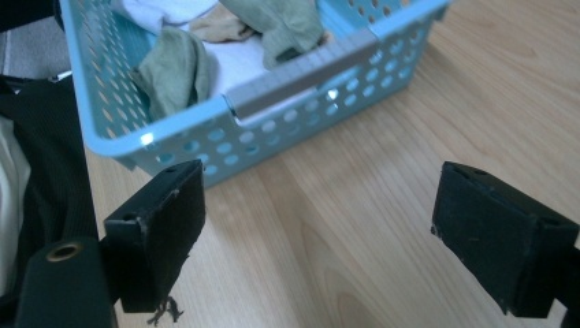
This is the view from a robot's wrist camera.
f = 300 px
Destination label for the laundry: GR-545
Operator: Compare the depth of the basket at (226,129) and point (188,120); which is closer to the camera?
Robot: point (188,120)
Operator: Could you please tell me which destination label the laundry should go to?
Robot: GR-545
Operator: Measure the straight-line distance from the basket at (226,129) to point (536,166). In m, please. Round it. Number only.
Robot: 0.20
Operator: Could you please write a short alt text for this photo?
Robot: Dark gripper jaws open over a wood-grain surface in front of a light blue basket of fabric items.
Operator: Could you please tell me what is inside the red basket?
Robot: The basket is actually light blue, and it holds some fabric items in green, white and beige.
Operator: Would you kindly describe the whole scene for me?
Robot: A light blue plastic basket with round holes and a grey handle sits on a wood-grain surface, holding green, white and beige fabric items. The dark jaws of a gripper reach in from the lower left and right, and some black and white material is visible along the left edge.
